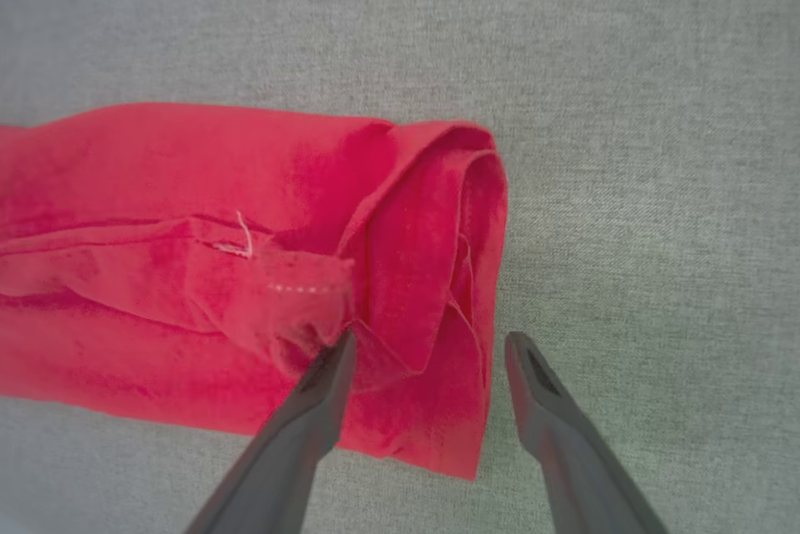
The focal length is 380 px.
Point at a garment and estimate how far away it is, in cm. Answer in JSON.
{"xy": [175, 238], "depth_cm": 13.2}
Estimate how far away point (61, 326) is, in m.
0.15
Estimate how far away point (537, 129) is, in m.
0.13
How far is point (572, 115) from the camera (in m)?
0.13
